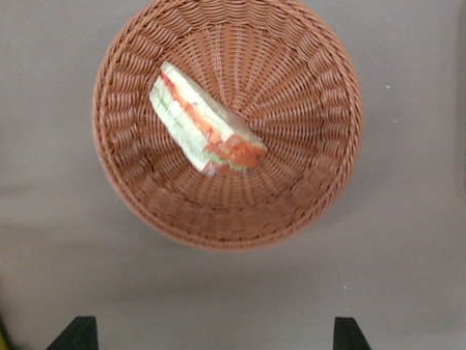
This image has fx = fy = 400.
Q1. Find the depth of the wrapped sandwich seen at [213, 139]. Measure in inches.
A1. 14.8 inches

